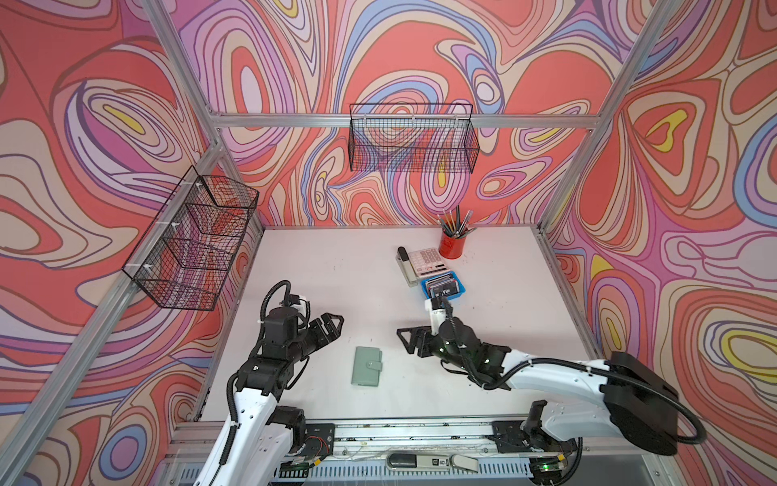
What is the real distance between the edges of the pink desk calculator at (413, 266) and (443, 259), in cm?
12.3
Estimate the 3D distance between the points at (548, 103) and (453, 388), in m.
0.91
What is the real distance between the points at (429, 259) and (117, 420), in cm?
92.3
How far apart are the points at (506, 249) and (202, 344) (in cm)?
110.0
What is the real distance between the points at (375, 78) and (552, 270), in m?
0.91
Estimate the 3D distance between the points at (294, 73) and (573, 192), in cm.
102.5
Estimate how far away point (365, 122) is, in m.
0.91
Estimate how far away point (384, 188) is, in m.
1.15
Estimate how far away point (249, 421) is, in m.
0.47
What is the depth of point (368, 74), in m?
0.86
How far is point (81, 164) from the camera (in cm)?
54.3
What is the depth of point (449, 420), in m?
0.78
